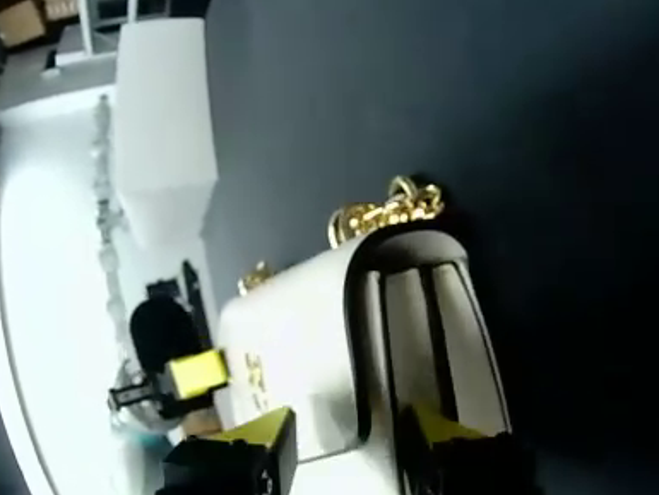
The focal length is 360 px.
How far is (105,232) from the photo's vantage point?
1.826m

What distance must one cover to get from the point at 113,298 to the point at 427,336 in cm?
210.8

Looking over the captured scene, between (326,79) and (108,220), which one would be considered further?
(108,220)

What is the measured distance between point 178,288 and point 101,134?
112.1cm

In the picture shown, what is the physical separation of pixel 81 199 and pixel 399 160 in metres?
2.555

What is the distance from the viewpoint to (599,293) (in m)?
0.071

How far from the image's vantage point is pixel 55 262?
177.2cm

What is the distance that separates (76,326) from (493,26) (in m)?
2.341

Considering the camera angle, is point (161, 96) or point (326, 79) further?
point (161, 96)

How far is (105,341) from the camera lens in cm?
180.3

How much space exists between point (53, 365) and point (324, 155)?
2325 mm

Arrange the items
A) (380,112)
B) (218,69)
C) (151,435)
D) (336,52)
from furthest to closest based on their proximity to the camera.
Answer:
(218,69) > (151,435) > (336,52) > (380,112)

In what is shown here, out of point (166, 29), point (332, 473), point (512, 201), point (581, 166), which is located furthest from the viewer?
point (166, 29)

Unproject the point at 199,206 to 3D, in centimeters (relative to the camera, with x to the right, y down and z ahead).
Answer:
(-22.2, -7.2, 59.1)

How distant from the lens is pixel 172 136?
0.460m

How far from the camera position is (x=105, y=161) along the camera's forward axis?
6.229 ft

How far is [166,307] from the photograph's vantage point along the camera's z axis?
13.34 inches

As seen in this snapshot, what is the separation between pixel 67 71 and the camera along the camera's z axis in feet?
7.908

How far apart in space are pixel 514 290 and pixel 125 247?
2.240 m

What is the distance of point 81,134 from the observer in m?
2.402

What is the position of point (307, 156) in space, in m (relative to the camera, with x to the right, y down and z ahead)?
(-0.013, -0.054, 0.211)

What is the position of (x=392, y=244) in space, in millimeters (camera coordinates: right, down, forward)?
(19, -1, 109)

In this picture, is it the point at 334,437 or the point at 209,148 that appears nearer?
the point at 334,437
